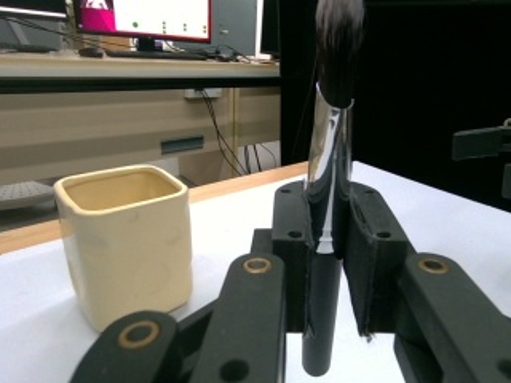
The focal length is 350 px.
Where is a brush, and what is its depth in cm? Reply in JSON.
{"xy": [339, 16], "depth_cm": 7.2}
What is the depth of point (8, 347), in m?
0.249
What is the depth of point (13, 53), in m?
1.198
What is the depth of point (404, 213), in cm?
51.6
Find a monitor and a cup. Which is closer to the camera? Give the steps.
Monitor: at (150, 21), depth ≈ 163.7 cm
Cup: at (149, 270), depth ≈ 25.6 cm
Compare the depths: 25.6 < 163.7
Answer: cup
